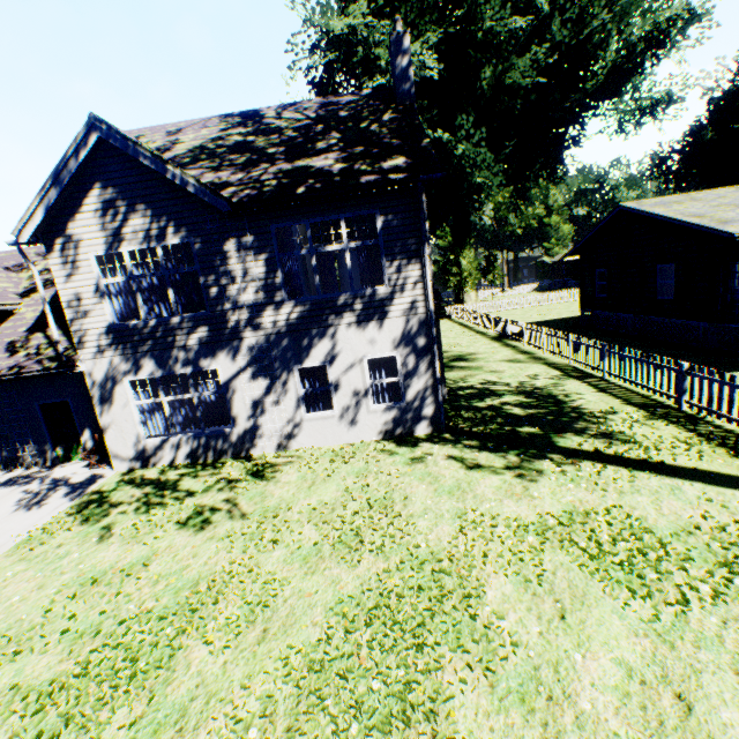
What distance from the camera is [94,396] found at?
35.7ft

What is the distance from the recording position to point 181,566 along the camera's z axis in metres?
6.70

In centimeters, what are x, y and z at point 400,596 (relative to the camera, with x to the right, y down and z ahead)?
(44, 327, 533)

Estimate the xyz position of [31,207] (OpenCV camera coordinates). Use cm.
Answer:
(-840, -403, 919)

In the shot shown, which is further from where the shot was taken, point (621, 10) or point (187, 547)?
point (621, 10)

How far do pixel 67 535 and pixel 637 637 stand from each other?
419 inches

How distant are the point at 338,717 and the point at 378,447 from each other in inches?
264

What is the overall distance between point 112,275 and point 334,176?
267 inches

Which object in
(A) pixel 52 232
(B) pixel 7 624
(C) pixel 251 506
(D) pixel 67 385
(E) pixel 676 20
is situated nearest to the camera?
(B) pixel 7 624

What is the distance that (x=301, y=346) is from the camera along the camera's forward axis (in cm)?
1044

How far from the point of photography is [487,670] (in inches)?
166

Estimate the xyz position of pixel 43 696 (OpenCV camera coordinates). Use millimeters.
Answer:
(-4052, 4066, 4590)

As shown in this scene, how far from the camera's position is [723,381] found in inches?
346

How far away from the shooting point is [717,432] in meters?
8.67

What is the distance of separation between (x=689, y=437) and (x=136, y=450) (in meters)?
14.7

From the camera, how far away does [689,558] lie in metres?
5.29

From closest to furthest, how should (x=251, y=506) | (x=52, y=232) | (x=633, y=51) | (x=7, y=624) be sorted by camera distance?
(x=7, y=624) → (x=251, y=506) → (x=52, y=232) → (x=633, y=51)

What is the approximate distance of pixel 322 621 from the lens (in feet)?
16.9

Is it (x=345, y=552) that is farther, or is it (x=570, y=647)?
(x=345, y=552)

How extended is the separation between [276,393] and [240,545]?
4576mm

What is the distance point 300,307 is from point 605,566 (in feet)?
28.0

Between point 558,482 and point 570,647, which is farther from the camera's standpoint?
point 558,482

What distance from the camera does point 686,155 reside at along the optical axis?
44.3 meters
